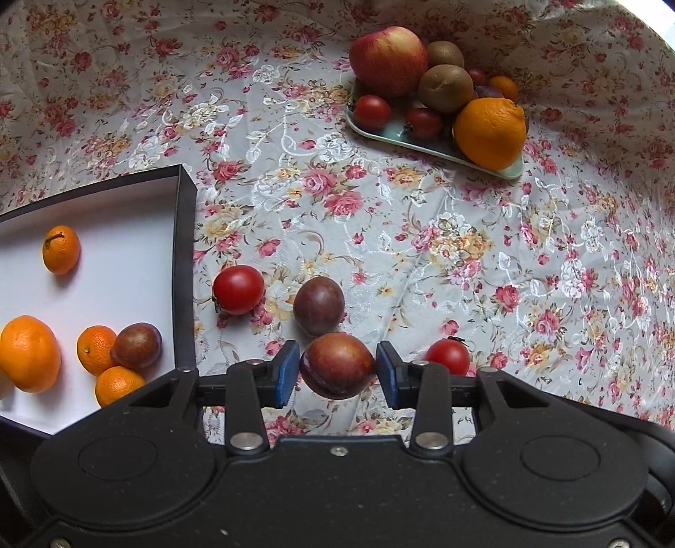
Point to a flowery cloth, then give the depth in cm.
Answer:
(422, 236), 24.5 cm

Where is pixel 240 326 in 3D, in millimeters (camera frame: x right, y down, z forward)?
(-72, 37, 217)

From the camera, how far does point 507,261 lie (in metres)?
0.25

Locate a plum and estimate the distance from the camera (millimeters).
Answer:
[319,304], 198 millimeters

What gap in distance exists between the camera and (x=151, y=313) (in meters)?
0.21

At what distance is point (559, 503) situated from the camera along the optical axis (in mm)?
34

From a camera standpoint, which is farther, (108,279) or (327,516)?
(108,279)

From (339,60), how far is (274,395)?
34.4 cm

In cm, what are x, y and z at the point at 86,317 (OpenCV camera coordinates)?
(-21.5, 3.6, 20.1)

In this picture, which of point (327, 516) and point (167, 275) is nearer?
point (327, 516)

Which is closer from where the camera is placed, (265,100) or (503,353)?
(503,353)

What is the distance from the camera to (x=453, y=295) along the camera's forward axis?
235 millimetres

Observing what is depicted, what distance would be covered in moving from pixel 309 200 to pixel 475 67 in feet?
0.84

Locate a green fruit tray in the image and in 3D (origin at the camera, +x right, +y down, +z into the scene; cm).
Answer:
(430, 143), at (8.4, -12.2, 26.7)

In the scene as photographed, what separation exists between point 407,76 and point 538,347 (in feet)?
0.86

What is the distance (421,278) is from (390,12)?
0.28 metres

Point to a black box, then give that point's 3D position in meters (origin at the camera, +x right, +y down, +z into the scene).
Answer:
[184, 261], at (-0.109, -0.009, 0.203)

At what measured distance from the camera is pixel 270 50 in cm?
28.5

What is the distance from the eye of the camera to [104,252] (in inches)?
8.49

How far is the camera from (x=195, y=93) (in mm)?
273

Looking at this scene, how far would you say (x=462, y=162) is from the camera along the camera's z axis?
258 millimetres
